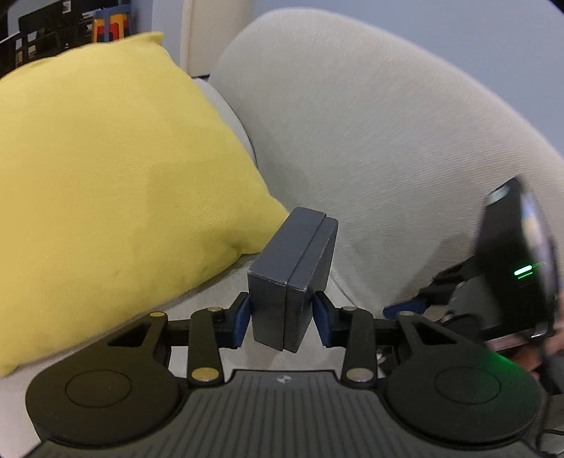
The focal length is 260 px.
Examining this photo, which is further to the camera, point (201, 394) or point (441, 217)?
point (441, 217)

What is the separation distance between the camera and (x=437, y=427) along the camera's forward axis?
3.7cm

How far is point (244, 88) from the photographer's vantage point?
390 millimetres

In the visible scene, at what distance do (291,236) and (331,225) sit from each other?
0.025m

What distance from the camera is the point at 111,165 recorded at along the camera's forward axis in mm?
189

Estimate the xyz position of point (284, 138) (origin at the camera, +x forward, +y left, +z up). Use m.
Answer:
(0.381, 0.004, 0.147)

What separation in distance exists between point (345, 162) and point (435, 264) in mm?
174

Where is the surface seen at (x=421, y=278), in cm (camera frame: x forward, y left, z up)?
(28.6, -16.2, -5.2)

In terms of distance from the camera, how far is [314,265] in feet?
0.416

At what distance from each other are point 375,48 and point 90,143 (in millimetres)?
358

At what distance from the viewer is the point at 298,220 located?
15.5 cm

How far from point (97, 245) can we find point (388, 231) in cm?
31.7

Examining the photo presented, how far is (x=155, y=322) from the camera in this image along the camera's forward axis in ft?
0.277

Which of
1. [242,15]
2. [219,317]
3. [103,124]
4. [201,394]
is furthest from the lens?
[242,15]

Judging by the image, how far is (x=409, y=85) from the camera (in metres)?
0.261

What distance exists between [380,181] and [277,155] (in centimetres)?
16.9

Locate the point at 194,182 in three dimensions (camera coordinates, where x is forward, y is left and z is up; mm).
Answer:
(218, 82, 46)

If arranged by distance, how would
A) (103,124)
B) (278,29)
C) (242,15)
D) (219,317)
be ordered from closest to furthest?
(219,317) → (103,124) → (278,29) → (242,15)

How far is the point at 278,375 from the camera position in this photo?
0.061 metres

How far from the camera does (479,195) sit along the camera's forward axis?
219 millimetres

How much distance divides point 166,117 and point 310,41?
26.1cm

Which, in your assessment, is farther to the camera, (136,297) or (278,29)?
(278,29)

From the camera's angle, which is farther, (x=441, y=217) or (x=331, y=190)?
(x=331, y=190)
